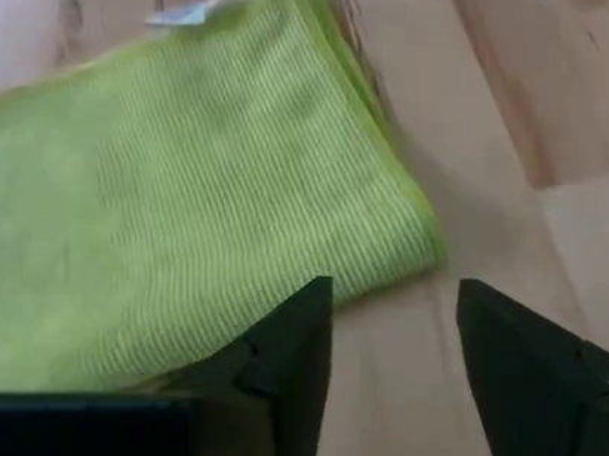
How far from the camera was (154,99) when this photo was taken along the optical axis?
201 millimetres

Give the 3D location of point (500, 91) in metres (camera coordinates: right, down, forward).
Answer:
(0.072, -0.051, 0.169)

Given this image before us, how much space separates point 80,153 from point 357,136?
0.110 meters

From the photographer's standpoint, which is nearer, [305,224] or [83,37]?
[305,224]

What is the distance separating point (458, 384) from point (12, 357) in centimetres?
14.0

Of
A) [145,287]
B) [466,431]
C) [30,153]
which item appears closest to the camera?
[466,431]

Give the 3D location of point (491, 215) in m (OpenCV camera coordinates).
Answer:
(0.062, -0.004, 0.152)

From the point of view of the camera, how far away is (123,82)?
0.687 feet

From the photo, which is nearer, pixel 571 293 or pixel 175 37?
pixel 571 293

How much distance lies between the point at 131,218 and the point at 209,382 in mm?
128

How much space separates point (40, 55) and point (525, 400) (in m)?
0.243

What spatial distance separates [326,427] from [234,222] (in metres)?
0.071

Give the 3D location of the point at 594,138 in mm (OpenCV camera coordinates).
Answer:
(100, -31, 154)

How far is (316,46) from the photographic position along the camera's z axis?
0.609 feet

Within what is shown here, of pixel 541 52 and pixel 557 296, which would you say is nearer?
pixel 557 296

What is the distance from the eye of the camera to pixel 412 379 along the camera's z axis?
0.457 ft

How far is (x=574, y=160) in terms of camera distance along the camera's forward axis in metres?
0.153

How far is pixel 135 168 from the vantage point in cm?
18.8

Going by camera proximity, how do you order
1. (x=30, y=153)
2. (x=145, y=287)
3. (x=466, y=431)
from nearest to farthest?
(x=466, y=431) → (x=145, y=287) → (x=30, y=153)

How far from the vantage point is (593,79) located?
16.2cm

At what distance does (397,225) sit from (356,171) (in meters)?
0.026

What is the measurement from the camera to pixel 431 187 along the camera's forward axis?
16.1 cm

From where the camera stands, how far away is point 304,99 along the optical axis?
0.177 m
